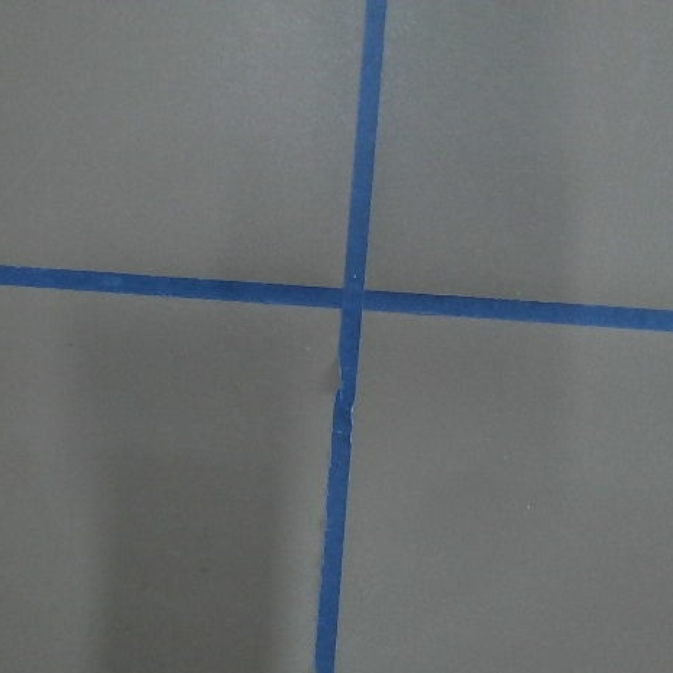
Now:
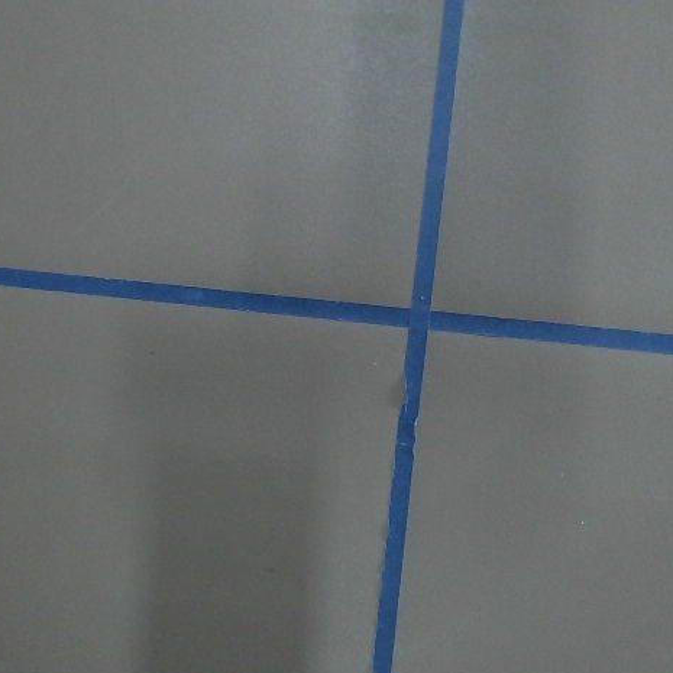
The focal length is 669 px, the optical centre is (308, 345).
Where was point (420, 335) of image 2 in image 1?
[354, 316]
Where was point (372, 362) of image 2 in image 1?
[304, 347]
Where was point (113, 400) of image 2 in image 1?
[32, 396]
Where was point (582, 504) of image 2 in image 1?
[528, 488]
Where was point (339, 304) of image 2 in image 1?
[267, 286]
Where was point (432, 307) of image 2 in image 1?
[365, 286]
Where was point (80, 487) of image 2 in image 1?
[1, 489]
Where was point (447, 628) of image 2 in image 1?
[391, 623]
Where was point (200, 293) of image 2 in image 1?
[119, 279]
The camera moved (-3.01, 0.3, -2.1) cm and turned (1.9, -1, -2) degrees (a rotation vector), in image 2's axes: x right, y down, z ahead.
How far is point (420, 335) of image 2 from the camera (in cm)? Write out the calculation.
In image 1: (354, 316)
Lens distortion: small
With the camera's turn undone = (354, 316) rotated by (-1.9, 1, 2) degrees = (366, 340)
Shift in x = 366 − 420 = -54 px
Pixels from centre = 366 − 308 = 58 px
Depth = (focal length × move right − pixels from centre × move ahead) / shift = (669 × (-3.01) − 58 × (-2.1)) / (-54) = (-2013.69 − (-121.8)) / (-54) = -1891.89 / (-54) = 35.0 cm
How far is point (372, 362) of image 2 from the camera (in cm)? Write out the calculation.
In image 1: (304, 347)
Lens distortion: small
With the camera's turn undone = (304, 347) rotated by (-1.9, 1, 2) degrees = (315, 369)
Shift in x = 315 − 372 = -57 px
Pixels from centre = 315 − 308 = 7 px
Depth = (focal length × move right − pixels from centre × move ahead) / shift = (669 × (-3.01) − 7 × (-2.1)) / (-57) = (-2013.69 − (-14.7)) / (-57) = -1998.99 / (-57) = 35.1 cm
